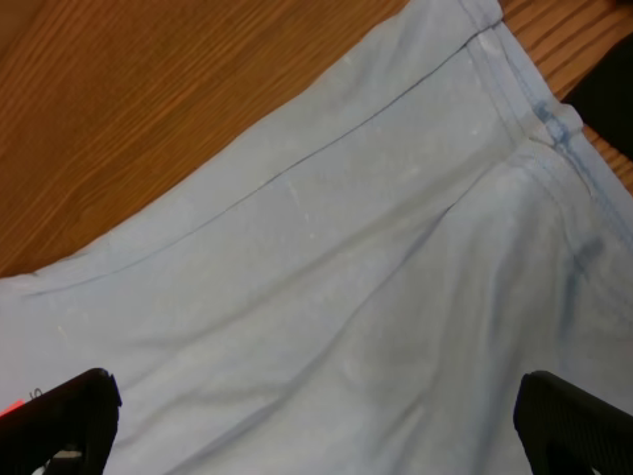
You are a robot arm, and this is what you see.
How distant is point (476, 199) from point (595, 103) in centimeters?
7.3cm.
ok so point (290, 21) and point (476, 199), which one is further away from the camera in this shot
Point (290, 21).
point (426, 106) further than 11cm from cam
Yes.
How much further from the lens than point (367, 403) is point (203, 342) in centimeters?
4.4cm.
